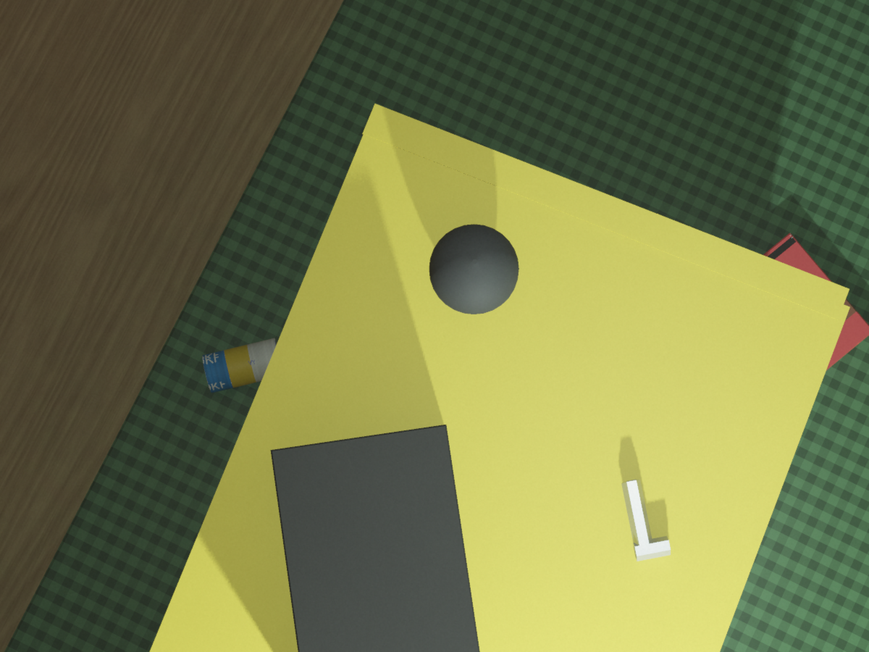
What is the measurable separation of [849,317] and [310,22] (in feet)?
2.747

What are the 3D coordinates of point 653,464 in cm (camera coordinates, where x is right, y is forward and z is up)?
(10.8, 111.7, -6.8)

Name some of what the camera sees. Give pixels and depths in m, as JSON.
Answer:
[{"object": "battery", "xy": [237, 365], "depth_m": 1.496}]

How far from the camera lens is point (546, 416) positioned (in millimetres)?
1121

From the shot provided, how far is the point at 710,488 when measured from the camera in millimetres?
1115

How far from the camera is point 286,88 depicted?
85.38 inches

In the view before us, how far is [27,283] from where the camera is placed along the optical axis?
2.142 metres

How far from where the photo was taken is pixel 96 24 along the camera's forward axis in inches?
85.73

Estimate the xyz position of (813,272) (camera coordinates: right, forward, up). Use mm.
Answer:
(252, 1502, 35)

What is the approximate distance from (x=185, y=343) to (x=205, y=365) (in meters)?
0.035

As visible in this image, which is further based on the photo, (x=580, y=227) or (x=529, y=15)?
(x=529, y=15)

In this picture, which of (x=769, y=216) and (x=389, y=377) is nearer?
(x=389, y=377)

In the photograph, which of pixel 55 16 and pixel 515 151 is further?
pixel 55 16

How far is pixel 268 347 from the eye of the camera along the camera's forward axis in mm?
1500

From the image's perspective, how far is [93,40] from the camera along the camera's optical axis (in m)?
2.175

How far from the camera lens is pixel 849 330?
58.91 inches

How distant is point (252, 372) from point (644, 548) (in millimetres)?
460

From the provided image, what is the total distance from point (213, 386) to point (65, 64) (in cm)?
76.2
